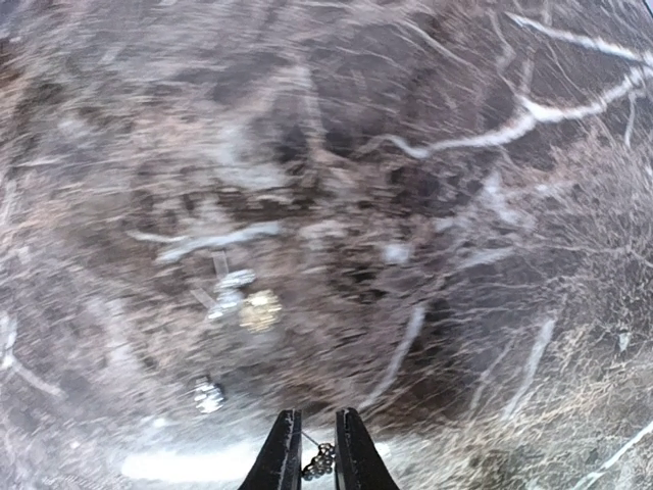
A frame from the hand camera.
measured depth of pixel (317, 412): 115 mm
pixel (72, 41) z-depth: 130 mm
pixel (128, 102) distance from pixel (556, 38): 190 mm
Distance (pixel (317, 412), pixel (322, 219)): 68 mm
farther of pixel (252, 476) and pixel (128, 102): pixel (128, 102)
